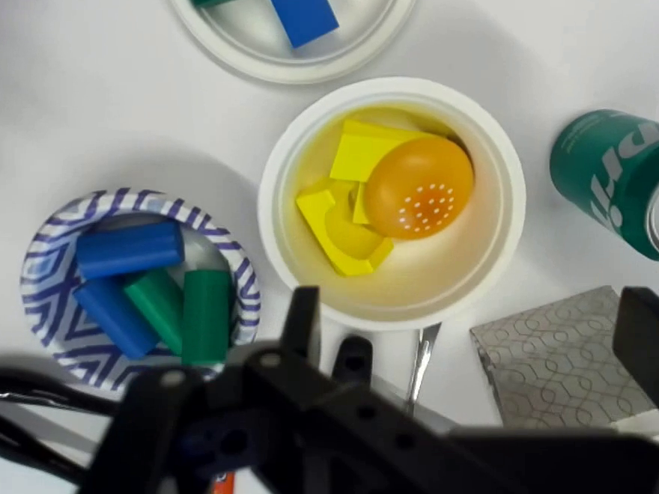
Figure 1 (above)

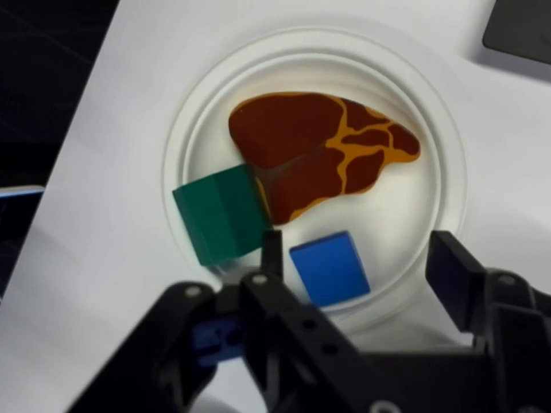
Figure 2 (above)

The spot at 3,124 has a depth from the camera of 108.5 cm.
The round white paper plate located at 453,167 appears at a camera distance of 19.9 cm.
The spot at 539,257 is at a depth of 20.3 cm.
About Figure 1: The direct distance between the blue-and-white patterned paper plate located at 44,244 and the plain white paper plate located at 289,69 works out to 17.9 cm.
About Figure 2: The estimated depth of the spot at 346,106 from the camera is 20.1 cm.
